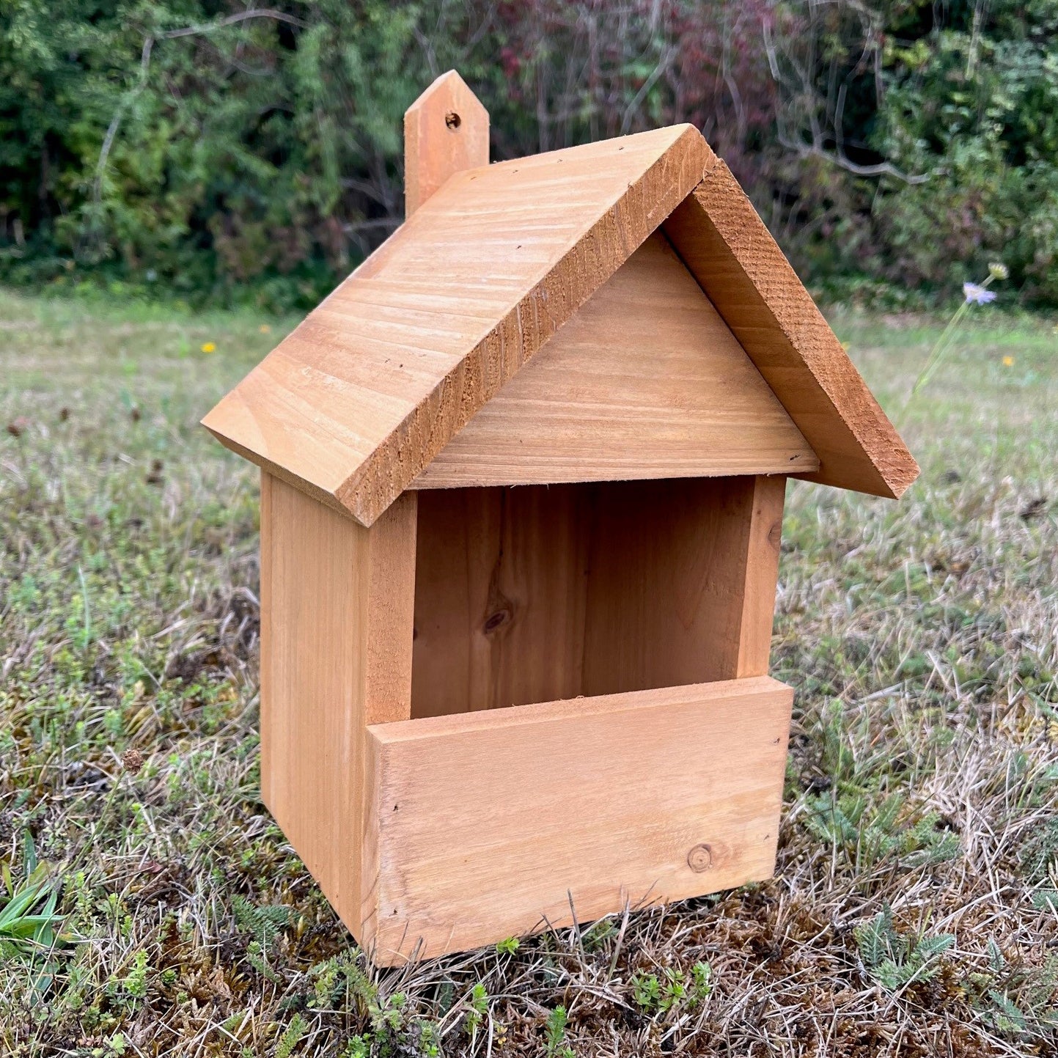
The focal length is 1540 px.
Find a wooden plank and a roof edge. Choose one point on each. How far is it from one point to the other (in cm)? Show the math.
Wooden plank: pixel (449, 315), depth: about 53.2 cm
Roof edge: pixel (526, 324), depth: about 50.2 cm
Gap across the image: about 2.8 cm
Depth gap = 53.2 - 50.2 = 3.0 cm
Straight-line distance = sqrt(gap across the image^2 + depth gap^2) = sqrt(2.8^2 + 3.0^2) = 4.1 cm
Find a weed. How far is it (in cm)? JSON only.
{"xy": [898, 952], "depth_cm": 60.0}
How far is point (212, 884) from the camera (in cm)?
61.0
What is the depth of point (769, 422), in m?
0.583
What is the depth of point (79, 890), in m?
0.592
